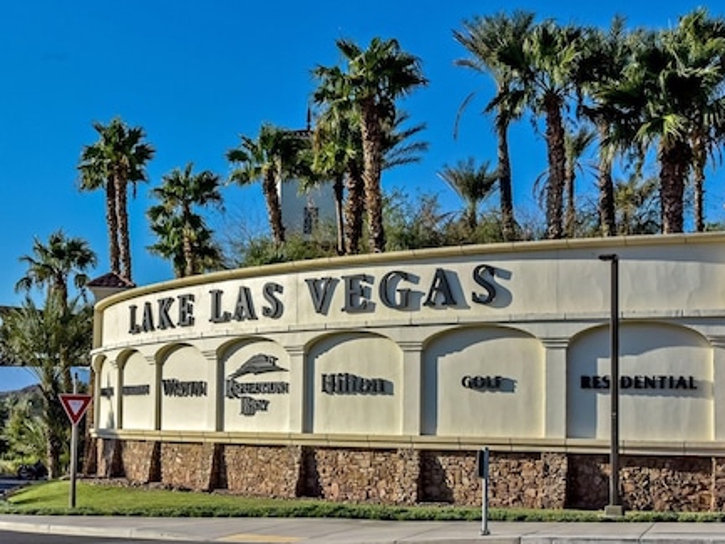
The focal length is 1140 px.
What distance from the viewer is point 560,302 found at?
84.0 ft

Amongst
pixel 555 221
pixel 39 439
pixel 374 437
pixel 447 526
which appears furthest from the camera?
pixel 39 439

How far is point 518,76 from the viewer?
121 feet

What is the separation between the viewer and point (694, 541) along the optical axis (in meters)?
18.2

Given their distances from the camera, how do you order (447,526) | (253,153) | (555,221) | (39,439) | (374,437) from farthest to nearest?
1. (39,439)
2. (253,153)
3. (555,221)
4. (374,437)
5. (447,526)

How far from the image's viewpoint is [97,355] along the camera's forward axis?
41.0 meters

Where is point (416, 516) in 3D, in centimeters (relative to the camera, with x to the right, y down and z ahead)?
(113, 515, 2400)

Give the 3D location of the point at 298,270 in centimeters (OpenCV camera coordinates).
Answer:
(-166, -4, 2988)

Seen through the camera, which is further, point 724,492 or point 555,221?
point 555,221

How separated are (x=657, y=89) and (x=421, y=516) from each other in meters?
14.7

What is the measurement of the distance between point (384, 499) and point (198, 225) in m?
30.3

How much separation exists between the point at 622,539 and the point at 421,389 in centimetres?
926

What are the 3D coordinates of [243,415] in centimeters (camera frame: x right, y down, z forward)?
(-327, 396, 3150)

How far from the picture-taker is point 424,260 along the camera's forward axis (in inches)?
1083

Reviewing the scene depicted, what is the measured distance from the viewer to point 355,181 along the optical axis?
45.2 meters

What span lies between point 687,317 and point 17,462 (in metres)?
56.4

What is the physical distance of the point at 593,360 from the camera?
83.3 ft

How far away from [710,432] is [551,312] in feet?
14.1

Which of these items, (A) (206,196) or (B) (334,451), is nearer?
(B) (334,451)

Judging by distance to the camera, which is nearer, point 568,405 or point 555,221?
point 568,405

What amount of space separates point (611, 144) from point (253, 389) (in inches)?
491

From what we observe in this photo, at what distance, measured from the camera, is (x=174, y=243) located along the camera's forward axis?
56.2 m

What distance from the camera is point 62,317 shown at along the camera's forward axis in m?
49.9
